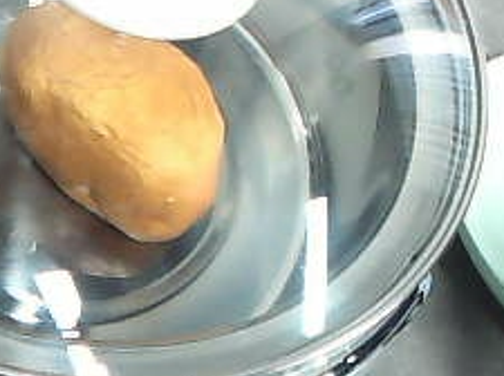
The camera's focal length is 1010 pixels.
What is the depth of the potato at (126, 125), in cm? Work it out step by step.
True size ≈ 8.8 cm
Edge pixels: (0, 45), (221, 185)
Size in the image = √((221 − 0)² + (185 − 45)²) = 262 px
Distance = focal length × true size / size in the image = 1010 × 8.8 / 262 = 33.9 cm
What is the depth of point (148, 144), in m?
0.326
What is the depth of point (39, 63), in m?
0.331
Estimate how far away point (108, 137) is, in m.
0.326
